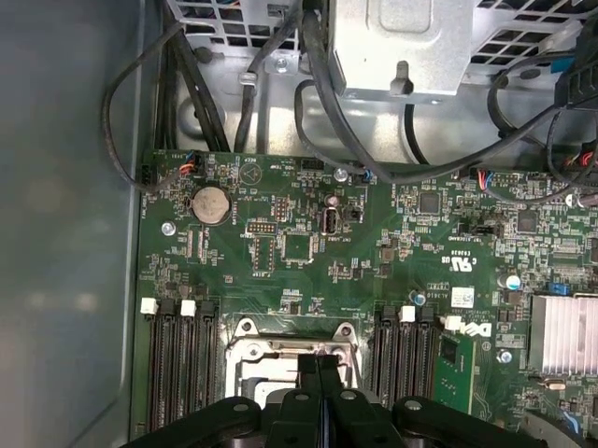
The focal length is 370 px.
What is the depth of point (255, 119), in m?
0.223
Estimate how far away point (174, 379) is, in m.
0.205
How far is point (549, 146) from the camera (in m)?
0.204
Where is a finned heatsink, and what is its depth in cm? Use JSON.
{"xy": [562, 330], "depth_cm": 20.2}
